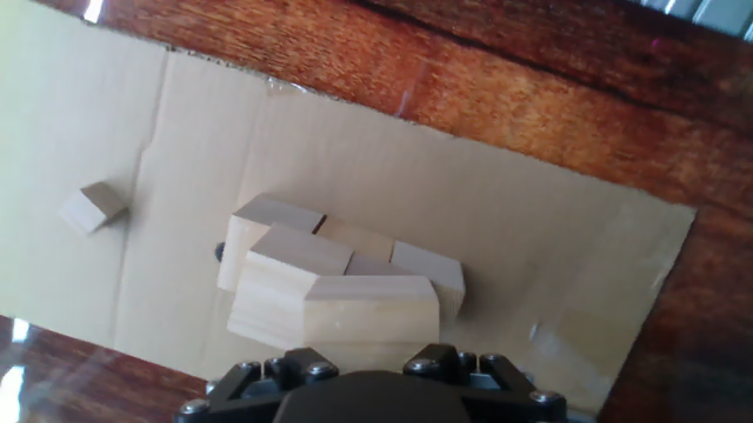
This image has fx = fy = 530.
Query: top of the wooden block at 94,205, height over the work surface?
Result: It reaches 39 millimeters.
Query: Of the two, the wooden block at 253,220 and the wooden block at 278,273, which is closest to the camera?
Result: The wooden block at 278,273, it seems.
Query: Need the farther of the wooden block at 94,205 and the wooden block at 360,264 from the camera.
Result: Probably the wooden block at 94,205.
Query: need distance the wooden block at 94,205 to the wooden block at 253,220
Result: My estimate is 143 millimeters.
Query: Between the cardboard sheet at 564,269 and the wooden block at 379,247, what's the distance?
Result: Looks like 154 millimeters.
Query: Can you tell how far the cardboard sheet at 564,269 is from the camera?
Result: 436 millimeters, roughly.
